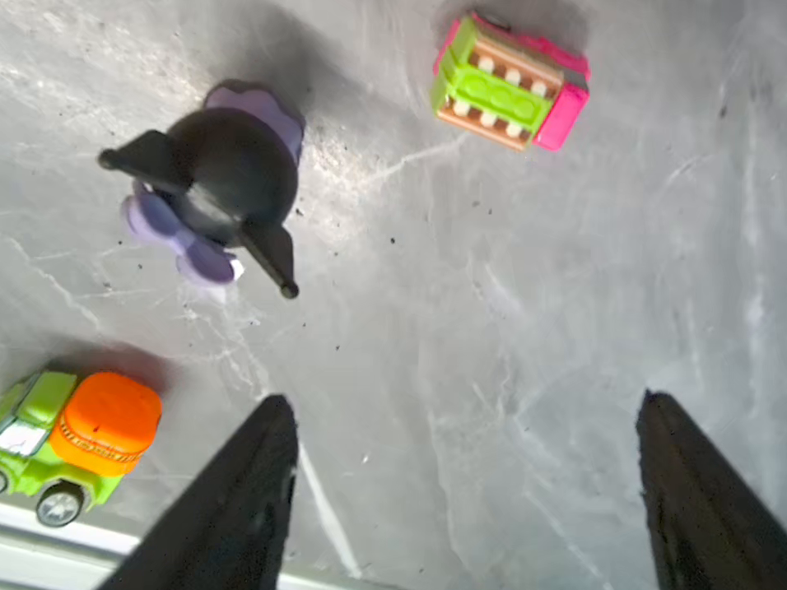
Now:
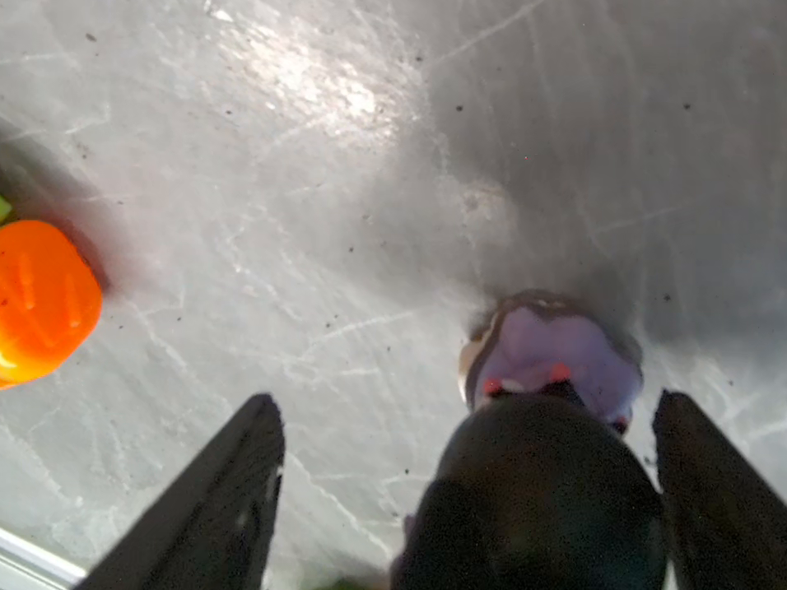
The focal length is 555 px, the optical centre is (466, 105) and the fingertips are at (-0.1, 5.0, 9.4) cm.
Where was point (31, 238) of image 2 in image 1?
out of view
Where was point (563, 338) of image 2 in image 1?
[240, 106]
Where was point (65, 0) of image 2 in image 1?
out of view
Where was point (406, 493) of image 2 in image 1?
[118, 263]
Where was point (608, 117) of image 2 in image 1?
out of view
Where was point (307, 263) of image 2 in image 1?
[47, 60]
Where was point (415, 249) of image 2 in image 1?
[139, 51]
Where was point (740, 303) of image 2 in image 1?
[349, 93]
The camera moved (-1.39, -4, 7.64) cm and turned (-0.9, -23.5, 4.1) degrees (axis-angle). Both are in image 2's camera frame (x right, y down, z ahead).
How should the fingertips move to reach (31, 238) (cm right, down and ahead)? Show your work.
Same point in image 1: out of view, so can't triangulate
Depth ≈ 11.9 cm
Right of the camera ≈ -9.3 cm
Down from the camera ≈ 2.7 cm
Offset = (right, down, depth) − fingertips = (-9.3, 2.7, 11.9) − (-0.1, 5.0, 9.4) = (-9.2, -2.3, 2.5) cm
Between the fingers? no
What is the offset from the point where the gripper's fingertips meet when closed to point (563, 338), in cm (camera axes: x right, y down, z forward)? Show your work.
Same point in image 1: (240, 106)
Lens distortion: small
With the camera's turn undone = (240, 106) rotated by (0.9, 23.5, -4.1) degrees = (479, 105)
Shift in y = 105 − 338 = -233 px
Pixels from centre = 105 − 105 = 0 px
Depth = (focal length × move down − pixels from centre × move ahead) / shift = (555 × (-4) − 0 × 7.64) / (-233) = (-2220 − 0) / (-233) = -2220 / (-233) = 9.5 cm
Right of the camera ≈ 1.7 cm
Down from the camera ≈ 3.7 cm
Offset = (right, down, depth) − fingertips = (1.7, 3.7, 9.5) − (-0.1, 5.0, 9.4) = (1.8, -1.3, 0.1) cm
Between the fingers? maybe
